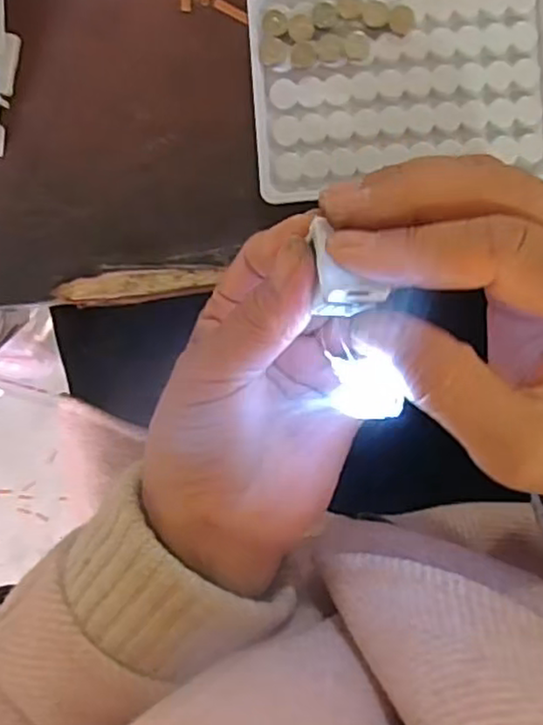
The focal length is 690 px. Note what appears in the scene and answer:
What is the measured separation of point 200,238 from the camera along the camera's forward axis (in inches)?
12.31

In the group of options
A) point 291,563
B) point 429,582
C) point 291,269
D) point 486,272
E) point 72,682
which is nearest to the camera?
point 486,272

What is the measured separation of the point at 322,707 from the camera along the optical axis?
0.733 ft

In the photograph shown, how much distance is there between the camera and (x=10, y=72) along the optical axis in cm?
31.2

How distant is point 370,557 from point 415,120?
0.183m

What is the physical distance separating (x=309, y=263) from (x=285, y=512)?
0.092 meters

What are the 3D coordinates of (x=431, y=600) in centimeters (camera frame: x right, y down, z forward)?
(5.2, 7.7, 22.3)

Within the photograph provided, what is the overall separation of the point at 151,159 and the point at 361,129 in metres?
0.095

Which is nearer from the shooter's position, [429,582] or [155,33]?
[429,582]

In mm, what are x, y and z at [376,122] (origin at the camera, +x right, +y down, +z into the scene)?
(46, -105, 295)

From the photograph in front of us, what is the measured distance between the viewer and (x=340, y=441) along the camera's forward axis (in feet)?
0.822

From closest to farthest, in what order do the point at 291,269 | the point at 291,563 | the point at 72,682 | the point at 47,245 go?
the point at 291,269 < the point at 72,682 < the point at 291,563 < the point at 47,245

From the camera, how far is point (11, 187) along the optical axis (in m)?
0.318

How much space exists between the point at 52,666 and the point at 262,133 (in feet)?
0.745

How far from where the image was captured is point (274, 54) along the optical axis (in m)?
0.293

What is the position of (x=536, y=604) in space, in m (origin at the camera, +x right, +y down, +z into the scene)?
(0.091, 0.083, 0.234)

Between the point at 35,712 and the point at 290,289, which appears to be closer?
the point at 290,289

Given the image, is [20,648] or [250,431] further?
[20,648]

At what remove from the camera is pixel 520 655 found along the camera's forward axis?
0.641 ft

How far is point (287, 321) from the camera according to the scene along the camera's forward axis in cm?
20.5

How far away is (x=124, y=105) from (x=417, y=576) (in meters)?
0.234

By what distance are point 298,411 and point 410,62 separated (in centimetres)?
16.4

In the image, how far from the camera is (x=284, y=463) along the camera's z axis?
0.237m
